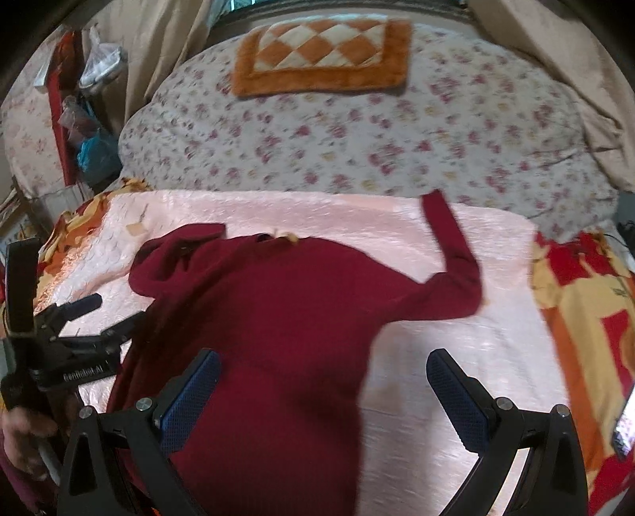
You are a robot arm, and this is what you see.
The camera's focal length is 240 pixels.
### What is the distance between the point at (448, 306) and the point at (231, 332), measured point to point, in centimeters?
31.5 centimeters

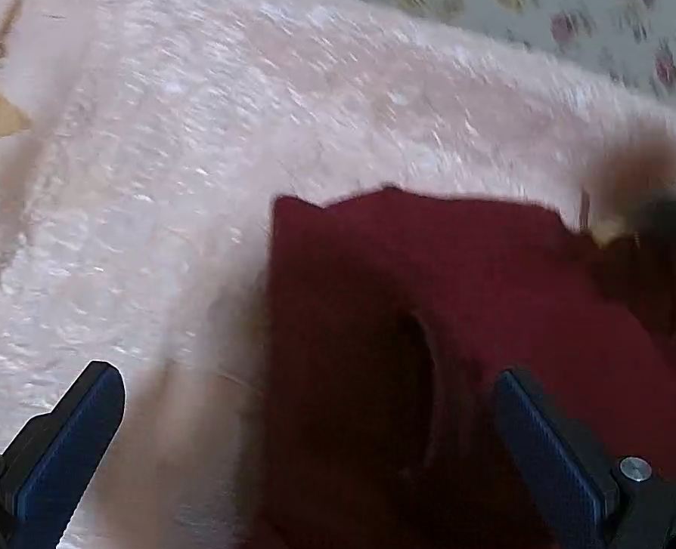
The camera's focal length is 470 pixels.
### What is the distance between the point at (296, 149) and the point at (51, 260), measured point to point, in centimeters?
14.2 centimeters

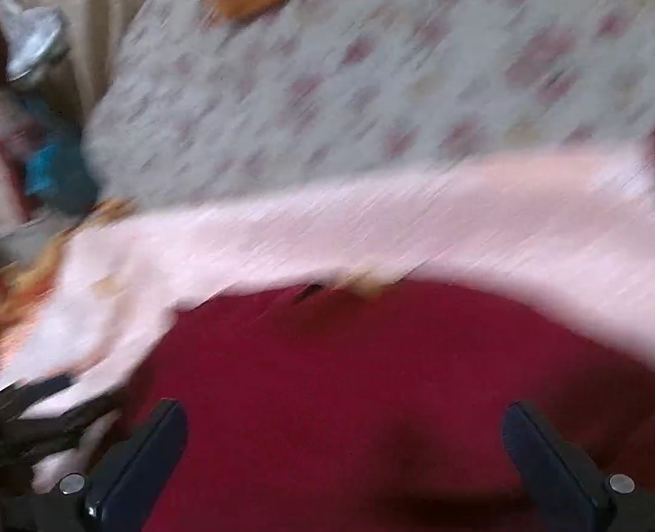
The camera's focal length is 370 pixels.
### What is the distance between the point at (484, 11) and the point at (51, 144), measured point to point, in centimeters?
106.2 centimeters

